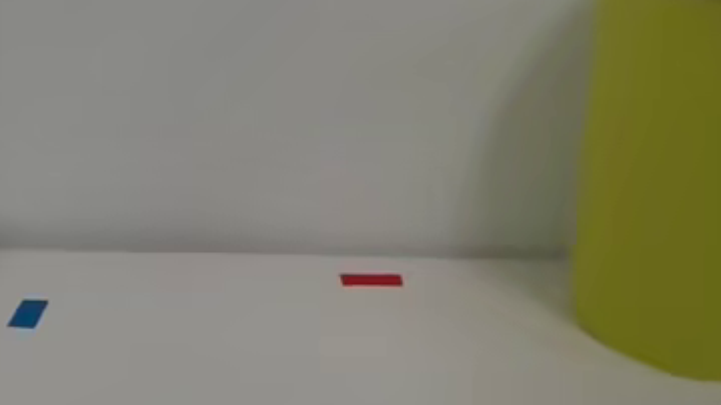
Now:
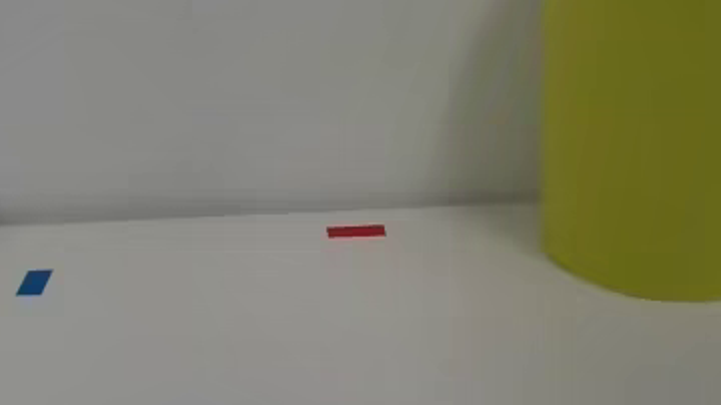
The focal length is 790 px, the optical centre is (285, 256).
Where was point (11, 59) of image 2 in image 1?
[23, 74]
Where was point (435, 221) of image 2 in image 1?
[455, 274]
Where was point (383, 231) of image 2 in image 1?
[400, 281]
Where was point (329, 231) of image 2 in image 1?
[343, 278]
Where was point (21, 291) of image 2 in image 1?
[14, 320]
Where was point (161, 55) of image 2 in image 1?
[180, 81]
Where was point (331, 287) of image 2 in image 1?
[345, 339]
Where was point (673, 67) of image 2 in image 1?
out of view
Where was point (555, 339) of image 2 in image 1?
out of view
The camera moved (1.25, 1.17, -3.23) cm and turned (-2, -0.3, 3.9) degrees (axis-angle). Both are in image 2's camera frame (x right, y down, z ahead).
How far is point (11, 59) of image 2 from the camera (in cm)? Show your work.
In image 1: (23, 74)
Lens distortion: small
Corrected for the turn = (23, 74) rotated by (2, 0.3, -3.9) degrees = (13, 63)
Parallax in y = 63 - 59 = 4 px, too small to triangulate
Depth by eye: about 59.9 cm
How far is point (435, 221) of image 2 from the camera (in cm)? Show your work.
In image 1: (455, 274)
Lens distortion: small
Corrected for the turn = (455, 274) rotated by (2, 0.3, -3.9) degrees = (459, 235)
Parallax in x = 459 - 435 = 24 px
Pixels from centre = 459 - 285 = 174 px
Depth = (focal length * move right - pixels from centre * move ahead) / parallax = (790 * 1.25 - 174 * (-3.23)) / 24 = (987.5 - (-562.02)) / 24 = 1549.52 / 24 = 64.6 cm
